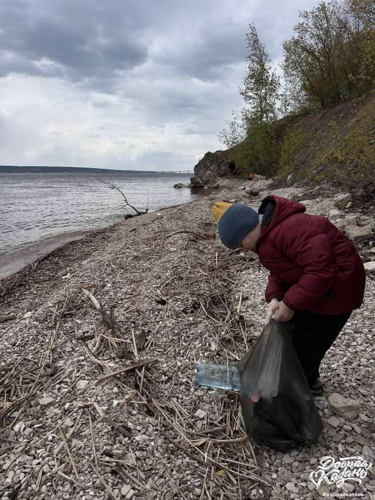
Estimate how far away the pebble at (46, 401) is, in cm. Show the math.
Edge pixels: (39, 403), (54, 398)
Physical size ~ 15.0 cm
Size in pixels = sqrt((54 - 39)**2 + (403 - 398)**2) = 16 px
Focal length ~ 310 px
Distance = focal length * physical size / size in pixels = 310 * 15.0 / 16 = 290.6 cm
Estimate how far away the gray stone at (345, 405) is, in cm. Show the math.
Edge pixels: (327, 399), (359, 412)
Physical size ~ 29.1 cm
Size in pixels = sqrt((359 - 327)**2 + (412 - 399)**2) = 35 px
Distance = focal length * physical size / size in pixels = 310 * 29.1 / 35 = 257.7 cm
